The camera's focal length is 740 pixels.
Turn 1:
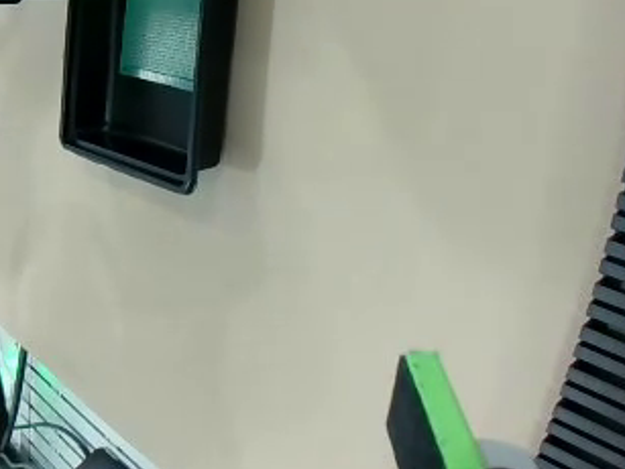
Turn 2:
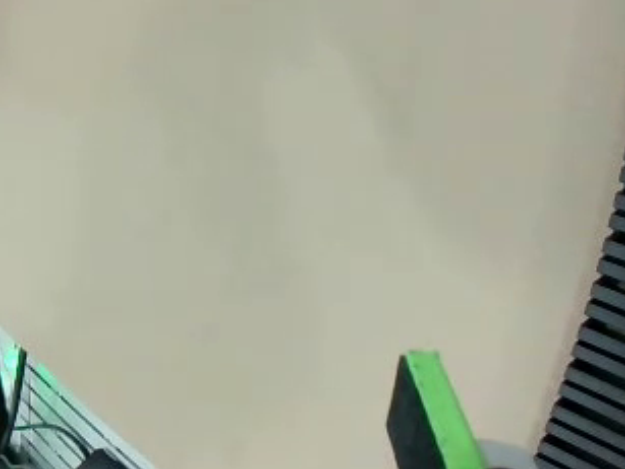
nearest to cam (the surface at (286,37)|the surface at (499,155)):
the surface at (499,155)
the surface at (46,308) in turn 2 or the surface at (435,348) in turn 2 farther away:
the surface at (46,308) in turn 2
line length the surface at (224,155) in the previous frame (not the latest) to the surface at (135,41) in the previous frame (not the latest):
104 mm
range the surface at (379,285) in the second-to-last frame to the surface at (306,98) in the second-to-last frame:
95 mm
